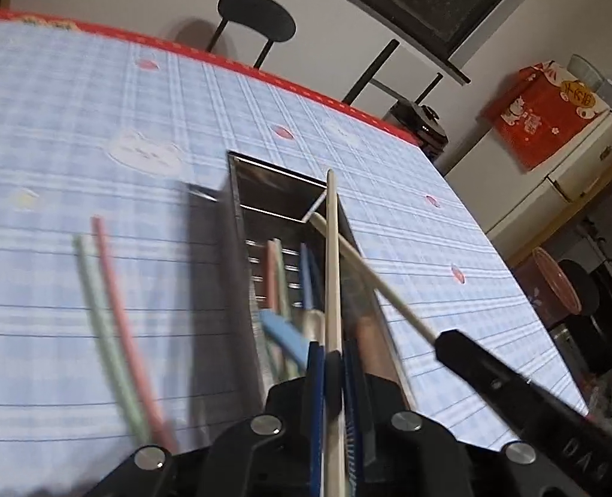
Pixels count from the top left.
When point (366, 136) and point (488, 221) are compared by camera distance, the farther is point (488, 221).
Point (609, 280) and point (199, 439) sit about 146.0 in from each other.
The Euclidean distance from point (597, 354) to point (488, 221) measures 88.1 in.
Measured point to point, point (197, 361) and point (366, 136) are 19.2 in apart.
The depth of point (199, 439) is 6.1 in.
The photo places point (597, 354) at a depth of 99.9 in.
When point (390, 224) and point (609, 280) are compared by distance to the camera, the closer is point (390, 224).
